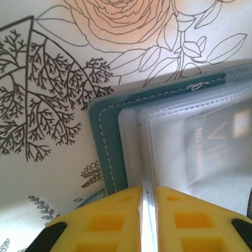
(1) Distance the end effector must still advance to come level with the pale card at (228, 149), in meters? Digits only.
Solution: 0.015
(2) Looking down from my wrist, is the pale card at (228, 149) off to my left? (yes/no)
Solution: No
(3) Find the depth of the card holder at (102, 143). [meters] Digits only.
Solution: 0.084
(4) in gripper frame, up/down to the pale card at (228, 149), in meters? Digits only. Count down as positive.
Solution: -0.014
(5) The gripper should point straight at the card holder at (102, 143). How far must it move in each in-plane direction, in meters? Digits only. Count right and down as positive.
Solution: (-0.017, -0.026)
